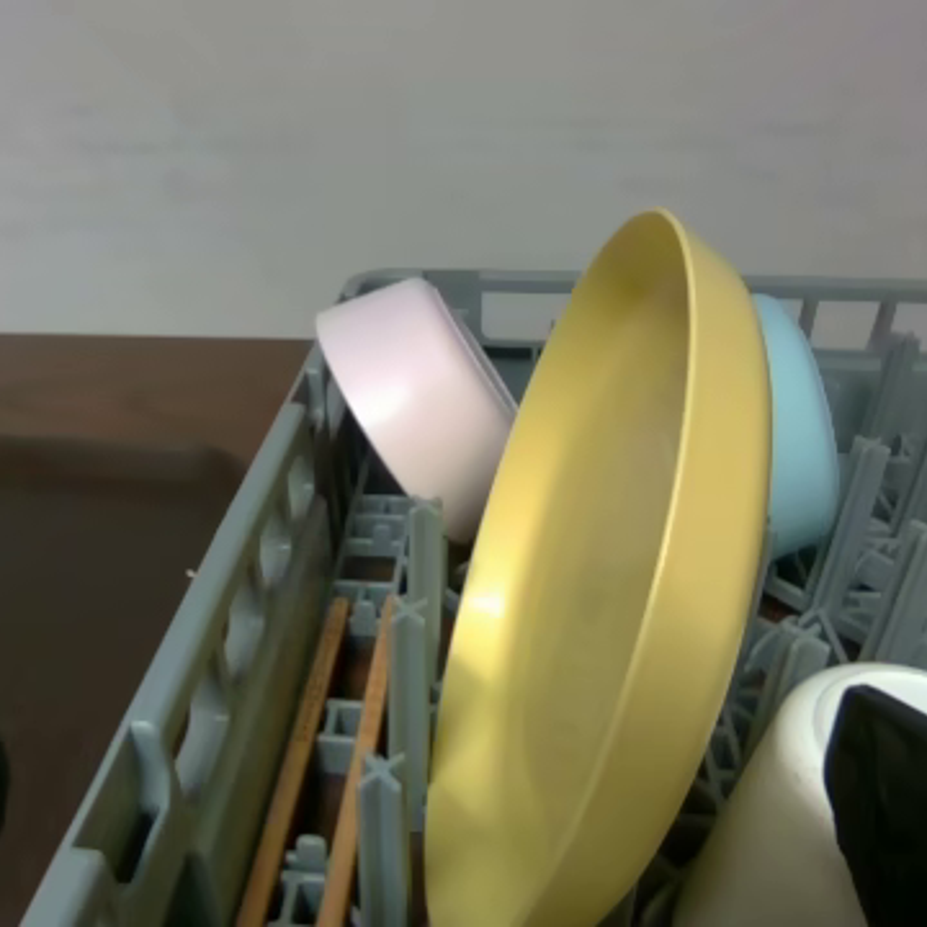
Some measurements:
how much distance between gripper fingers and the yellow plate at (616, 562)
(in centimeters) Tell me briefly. 16.0 centimeters away.
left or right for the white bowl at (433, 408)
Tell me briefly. From what I can see, right.
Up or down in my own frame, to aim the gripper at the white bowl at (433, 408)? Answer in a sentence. For pointing at the white bowl at (433, 408), the required vertical shift in the tool frame is down.
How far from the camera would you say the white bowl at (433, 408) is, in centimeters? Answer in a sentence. The camera is 31.2 centimeters from the white bowl at (433, 408).
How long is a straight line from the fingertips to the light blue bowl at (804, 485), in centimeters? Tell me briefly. Estimated at 24.4 centimeters.
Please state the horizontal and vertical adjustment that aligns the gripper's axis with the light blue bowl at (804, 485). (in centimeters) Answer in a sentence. The sideways and vertical offset from the gripper's axis to the light blue bowl at (804, 485) is 14.1 centimeters right and 5.8 centimeters down.
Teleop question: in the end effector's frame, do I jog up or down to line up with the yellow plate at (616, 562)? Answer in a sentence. To aim directly at the yellow plate at (616, 562), the end effector must shift, in its own frame, down.
